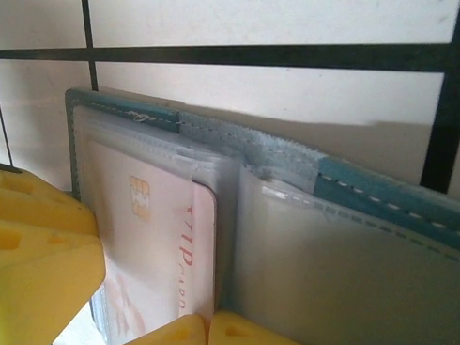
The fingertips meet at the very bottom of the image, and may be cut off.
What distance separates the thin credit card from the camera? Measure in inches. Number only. 3.7
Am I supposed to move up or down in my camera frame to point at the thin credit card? up
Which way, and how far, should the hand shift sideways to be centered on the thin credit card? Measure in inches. left by 0.5
